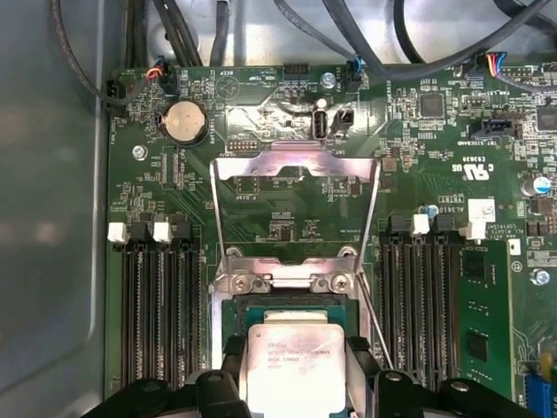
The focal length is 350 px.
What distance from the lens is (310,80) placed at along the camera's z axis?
17.8cm

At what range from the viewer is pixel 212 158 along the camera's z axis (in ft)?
0.573

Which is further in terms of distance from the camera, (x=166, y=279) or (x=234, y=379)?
(x=166, y=279)

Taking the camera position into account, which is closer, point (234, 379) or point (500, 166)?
point (234, 379)

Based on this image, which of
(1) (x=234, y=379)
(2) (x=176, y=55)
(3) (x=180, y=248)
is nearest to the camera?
(1) (x=234, y=379)

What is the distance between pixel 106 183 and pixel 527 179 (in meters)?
0.208

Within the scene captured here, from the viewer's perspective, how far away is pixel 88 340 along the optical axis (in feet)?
0.518

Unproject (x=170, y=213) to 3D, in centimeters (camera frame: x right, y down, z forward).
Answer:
(-5.3, 0.2, 17.2)

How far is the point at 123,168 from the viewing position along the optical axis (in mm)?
174

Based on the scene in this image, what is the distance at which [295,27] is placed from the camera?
19.4 cm

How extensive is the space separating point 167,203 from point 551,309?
0.193 metres

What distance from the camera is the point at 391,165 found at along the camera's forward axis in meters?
0.172

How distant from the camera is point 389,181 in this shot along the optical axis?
173 mm

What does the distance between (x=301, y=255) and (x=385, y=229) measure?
42 millimetres

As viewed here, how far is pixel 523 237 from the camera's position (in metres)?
0.171

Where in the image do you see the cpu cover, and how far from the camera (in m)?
(259,166), 0.173 m

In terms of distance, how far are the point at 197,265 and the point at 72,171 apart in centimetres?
6.8

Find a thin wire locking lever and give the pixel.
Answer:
(377, 331)

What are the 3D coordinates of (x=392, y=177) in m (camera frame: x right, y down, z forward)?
(0.056, -0.015, 0.173)
